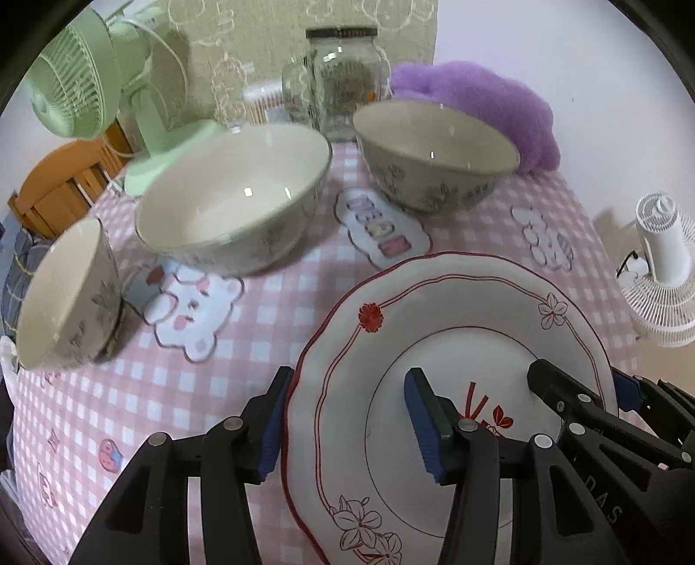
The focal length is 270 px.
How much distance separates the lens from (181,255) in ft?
0.358

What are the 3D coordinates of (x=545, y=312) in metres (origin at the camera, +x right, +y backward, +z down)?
(0.110, -0.121, 0.005)

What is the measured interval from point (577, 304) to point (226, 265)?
0.833 feet

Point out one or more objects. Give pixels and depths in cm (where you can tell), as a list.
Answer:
- large bowl [235,209]: 17.5 cm
- glass jar [343,83]
- small bowl [65,300]
- plate [456,313]: 13.2 cm
- green fan [91,78]

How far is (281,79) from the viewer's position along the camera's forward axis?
21.3 centimetres

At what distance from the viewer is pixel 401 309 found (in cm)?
12.4

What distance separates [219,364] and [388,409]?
0.102 metres

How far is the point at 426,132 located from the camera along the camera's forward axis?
18.9 centimetres

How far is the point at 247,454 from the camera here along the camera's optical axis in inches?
2.61

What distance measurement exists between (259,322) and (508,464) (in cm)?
14.9

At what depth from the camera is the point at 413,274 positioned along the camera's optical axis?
126 millimetres

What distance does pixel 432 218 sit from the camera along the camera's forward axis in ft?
0.658

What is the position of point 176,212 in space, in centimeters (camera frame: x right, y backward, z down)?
(-11.8, -14.5, -6.2)

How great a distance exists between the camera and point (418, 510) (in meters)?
0.093

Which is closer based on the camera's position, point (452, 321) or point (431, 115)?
point (452, 321)

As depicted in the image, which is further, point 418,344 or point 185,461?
point 418,344

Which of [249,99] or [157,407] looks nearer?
[157,407]

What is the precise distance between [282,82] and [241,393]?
296 mm
